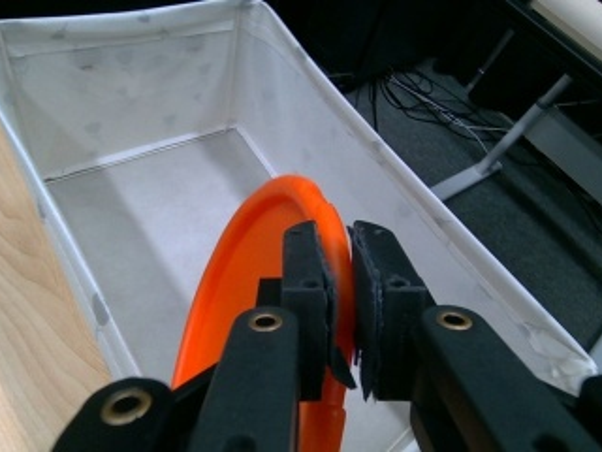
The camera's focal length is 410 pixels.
Is the spot at pixel <499, 147> more than 44 inches from where the picture was taken? (Y/N)
=> Y
what is distance of the spot at pixel <365, 147> to the camera
No need to be exact.
=> Around 16 inches
Tell me which of the spot at pixel <424, 209> and the spot at pixel <273, 161> is more distant from the lens.
=> The spot at pixel <273, 161>
nearer the camera? the spot at pixel <61, 29> or the spot at pixel <416, 315>
=> The spot at pixel <416, 315>
Determine the distance from the spot at pixel <61, 29> to the spot at pixel <365, 147>. No need to be exact.
=> Around 11 inches
Depth of the spot at pixel <379, 185> from the viewer? No need to be exact.
=> Around 16 inches
how far away is the spot at pixel <379, 185> from the spot at pixel <424, 209>
No need to be exact.
=> Around 2 inches
